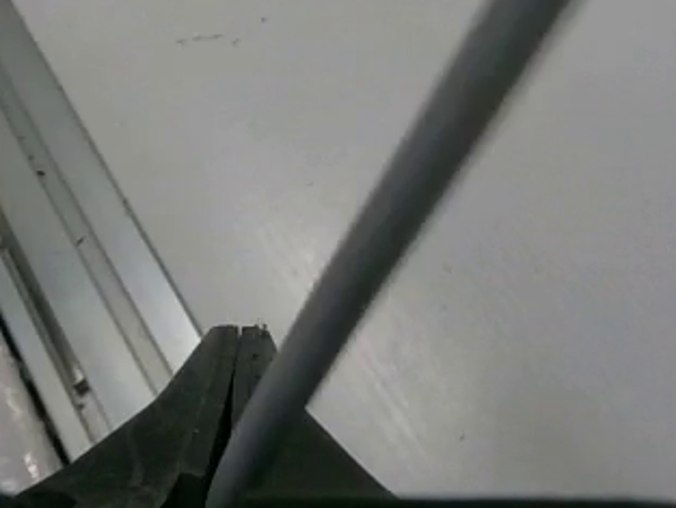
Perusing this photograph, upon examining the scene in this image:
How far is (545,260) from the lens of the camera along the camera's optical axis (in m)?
0.300

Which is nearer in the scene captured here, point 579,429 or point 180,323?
point 579,429

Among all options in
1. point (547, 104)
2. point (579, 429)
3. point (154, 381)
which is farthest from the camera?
point (547, 104)

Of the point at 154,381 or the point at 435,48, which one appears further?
the point at 435,48

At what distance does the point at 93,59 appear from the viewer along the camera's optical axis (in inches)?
14.31

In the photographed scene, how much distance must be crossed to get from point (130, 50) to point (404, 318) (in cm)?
17.1

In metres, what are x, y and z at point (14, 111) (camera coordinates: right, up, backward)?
(-0.143, 0.063, -0.362)

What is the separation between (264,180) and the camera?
32.8 centimetres

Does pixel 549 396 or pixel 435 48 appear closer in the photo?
pixel 549 396

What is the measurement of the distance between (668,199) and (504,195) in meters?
0.056

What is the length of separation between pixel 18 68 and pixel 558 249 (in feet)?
0.807

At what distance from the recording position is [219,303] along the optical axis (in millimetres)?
309

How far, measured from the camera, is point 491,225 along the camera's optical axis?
1.011 feet

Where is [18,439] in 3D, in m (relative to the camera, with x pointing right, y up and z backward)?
(-0.110, -0.064, -0.284)

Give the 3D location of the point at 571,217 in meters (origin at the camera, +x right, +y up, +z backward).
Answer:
(0.081, 0.013, -0.305)

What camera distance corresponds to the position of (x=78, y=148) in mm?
348

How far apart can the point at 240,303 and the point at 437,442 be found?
3.35 inches

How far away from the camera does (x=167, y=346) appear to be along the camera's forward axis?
12.01 inches

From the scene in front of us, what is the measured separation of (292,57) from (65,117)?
0.101m

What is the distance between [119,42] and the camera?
36.6 centimetres

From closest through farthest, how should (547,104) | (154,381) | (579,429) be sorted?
(579,429), (154,381), (547,104)

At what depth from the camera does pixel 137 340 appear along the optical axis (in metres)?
0.308

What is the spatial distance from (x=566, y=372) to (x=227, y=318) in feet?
0.386
